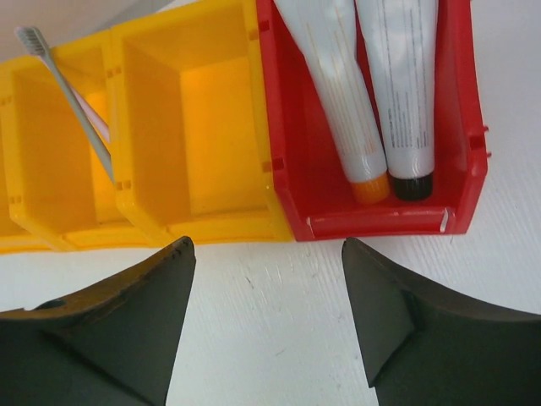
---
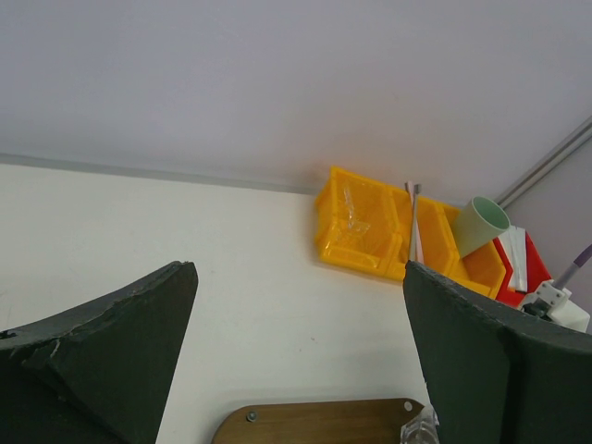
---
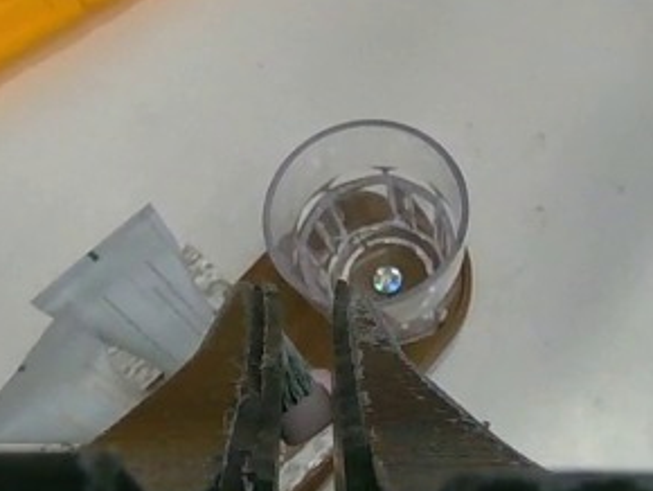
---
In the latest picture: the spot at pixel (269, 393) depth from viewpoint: 11.3 cm
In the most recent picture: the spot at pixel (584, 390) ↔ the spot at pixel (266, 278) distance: 16.5 cm
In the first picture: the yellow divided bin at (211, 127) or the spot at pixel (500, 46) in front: the spot at pixel (500, 46)
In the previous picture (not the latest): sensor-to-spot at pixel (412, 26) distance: 52.1 cm
